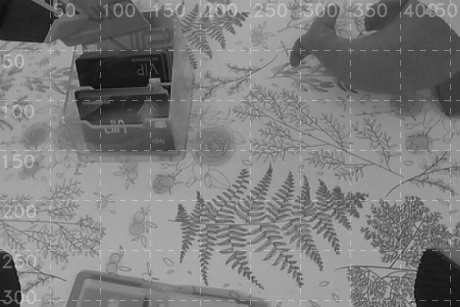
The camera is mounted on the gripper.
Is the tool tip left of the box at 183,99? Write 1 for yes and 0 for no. 0
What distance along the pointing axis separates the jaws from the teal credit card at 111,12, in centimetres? 29.1
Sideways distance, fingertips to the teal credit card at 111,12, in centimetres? 8.8 to the left
